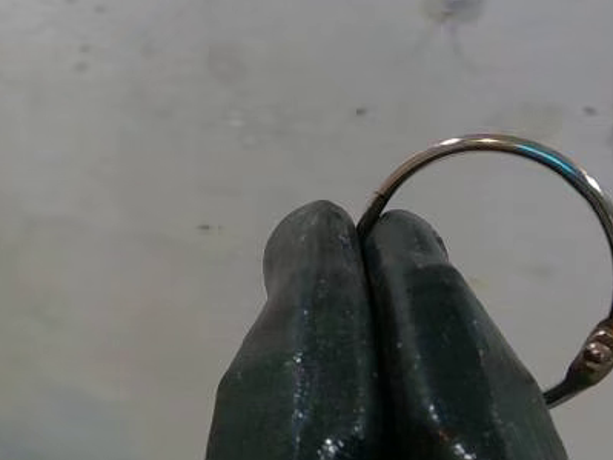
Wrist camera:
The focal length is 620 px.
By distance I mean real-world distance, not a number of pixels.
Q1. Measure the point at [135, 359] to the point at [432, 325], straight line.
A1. Around 89.6 cm

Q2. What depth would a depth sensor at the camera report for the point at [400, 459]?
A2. Around 6.0 cm

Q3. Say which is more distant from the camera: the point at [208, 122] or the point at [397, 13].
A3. The point at [208, 122]

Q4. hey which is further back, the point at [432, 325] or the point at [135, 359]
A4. The point at [135, 359]

